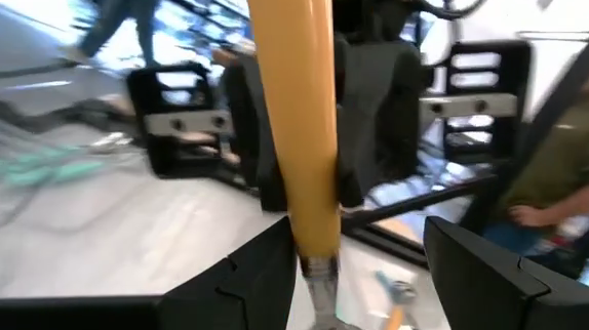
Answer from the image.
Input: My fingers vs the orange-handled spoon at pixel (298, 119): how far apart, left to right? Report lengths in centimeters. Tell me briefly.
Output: 1.8 cm left or so.
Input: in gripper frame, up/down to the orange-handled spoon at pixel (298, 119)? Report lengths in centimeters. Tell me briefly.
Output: It's 4.1 cm up.
